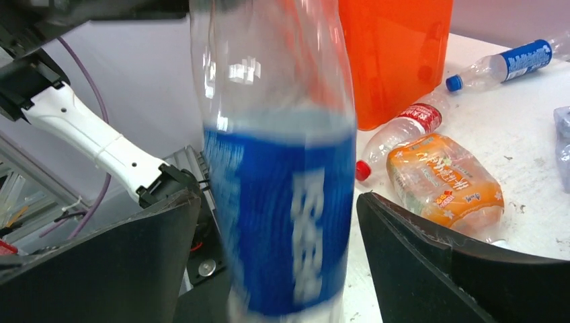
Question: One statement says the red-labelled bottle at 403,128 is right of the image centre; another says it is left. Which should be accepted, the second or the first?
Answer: the first

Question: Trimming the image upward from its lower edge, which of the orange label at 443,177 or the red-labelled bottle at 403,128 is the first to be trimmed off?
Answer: the orange label

